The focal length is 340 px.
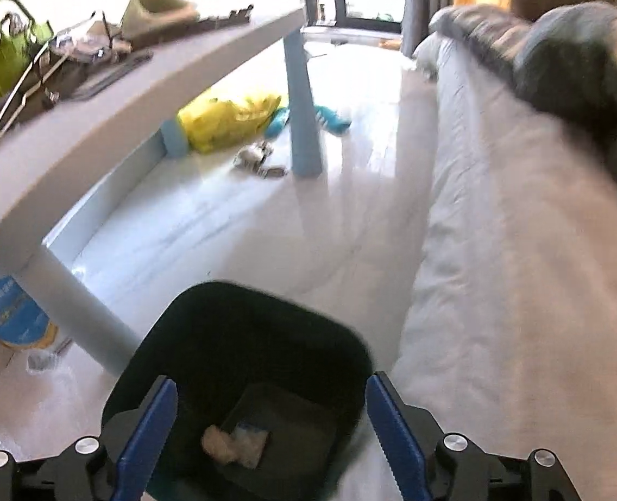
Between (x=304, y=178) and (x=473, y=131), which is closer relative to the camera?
(x=473, y=131)

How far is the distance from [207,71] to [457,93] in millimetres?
413

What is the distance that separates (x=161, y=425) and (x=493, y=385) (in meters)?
0.140

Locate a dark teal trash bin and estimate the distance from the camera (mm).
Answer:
(309, 330), 326 mm

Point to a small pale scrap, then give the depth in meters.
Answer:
(250, 445), 0.448 meters

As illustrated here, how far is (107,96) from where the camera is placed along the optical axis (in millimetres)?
301

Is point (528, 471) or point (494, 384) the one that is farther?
point (494, 384)

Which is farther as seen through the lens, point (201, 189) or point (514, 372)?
point (201, 189)

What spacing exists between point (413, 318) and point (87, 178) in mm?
337

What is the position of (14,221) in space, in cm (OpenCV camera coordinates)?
(-22.8, -3.2, 18.8)

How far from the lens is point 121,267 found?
2.391 feet

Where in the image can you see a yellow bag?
(228,119)

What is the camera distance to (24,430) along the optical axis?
43.5 cm

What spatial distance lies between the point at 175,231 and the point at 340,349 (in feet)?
2.022

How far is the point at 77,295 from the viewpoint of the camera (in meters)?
0.281

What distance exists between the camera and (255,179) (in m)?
0.896

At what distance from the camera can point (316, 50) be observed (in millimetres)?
1678

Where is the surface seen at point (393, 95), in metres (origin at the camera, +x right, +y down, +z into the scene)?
(0.356, -0.636, 1.231)

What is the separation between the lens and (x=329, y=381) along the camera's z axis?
0.405 metres

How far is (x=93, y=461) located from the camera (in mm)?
55

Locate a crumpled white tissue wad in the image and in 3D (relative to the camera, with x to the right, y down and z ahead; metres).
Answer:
(218, 442), at (-0.132, 0.290, 0.434)
